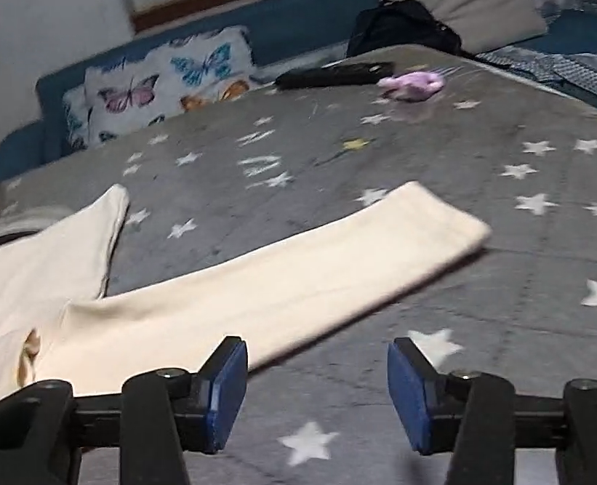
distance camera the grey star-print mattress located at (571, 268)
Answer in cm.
24.5 centimeters
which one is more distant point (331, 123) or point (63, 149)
point (63, 149)
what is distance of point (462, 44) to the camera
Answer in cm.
182.8 centimeters
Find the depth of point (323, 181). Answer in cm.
41.1 centimeters
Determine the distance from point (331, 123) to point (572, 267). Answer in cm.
32.4 centimeters
